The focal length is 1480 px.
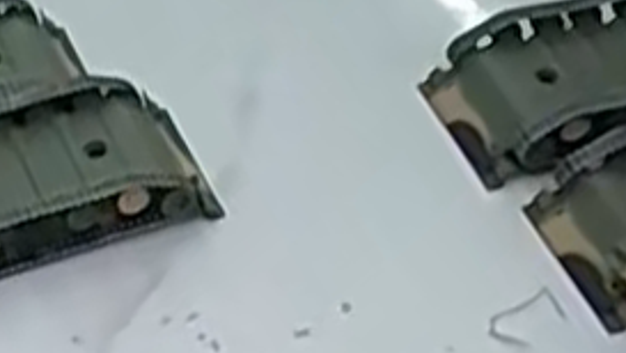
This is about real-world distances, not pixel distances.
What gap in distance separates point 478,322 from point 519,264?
0.021m

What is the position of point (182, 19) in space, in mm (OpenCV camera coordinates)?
(-52, -63, 589)

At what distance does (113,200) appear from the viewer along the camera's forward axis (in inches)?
13.54

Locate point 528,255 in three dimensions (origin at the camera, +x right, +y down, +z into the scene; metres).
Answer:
(0.051, 0.019, 0.357)

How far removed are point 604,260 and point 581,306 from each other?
0.012 meters

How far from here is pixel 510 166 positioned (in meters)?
0.374

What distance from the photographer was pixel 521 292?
1.143ft

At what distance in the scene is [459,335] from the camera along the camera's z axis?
340mm

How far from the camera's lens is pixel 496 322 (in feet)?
1.123

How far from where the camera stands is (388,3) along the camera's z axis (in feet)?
1.962

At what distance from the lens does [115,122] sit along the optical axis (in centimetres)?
37.1

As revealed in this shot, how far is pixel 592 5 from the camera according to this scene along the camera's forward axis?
402 mm

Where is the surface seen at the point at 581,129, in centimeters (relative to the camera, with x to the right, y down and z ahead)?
(6.6, -1.2, 37.0)

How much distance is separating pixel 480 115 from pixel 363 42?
218 mm

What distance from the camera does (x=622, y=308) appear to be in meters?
0.342

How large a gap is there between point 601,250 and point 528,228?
0.88 inches

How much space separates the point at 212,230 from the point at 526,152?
80 mm
